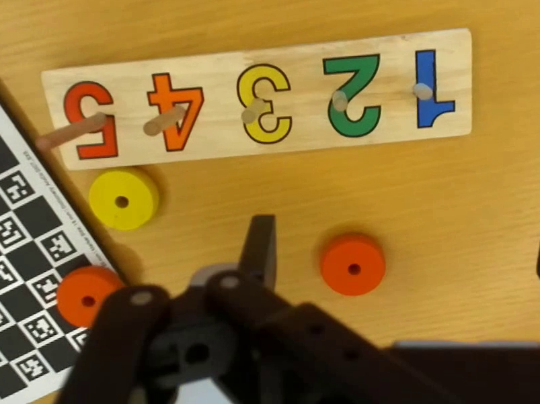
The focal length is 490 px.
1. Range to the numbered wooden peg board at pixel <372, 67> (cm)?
24.4cm
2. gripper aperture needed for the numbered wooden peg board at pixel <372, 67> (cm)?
5.3cm
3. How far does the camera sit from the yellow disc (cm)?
26.9cm
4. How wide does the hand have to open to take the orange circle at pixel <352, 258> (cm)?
3.6cm
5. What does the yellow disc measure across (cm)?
3.8cm
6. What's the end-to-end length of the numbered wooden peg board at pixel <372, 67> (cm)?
21.5cm
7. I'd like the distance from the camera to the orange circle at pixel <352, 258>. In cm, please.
27.7cm
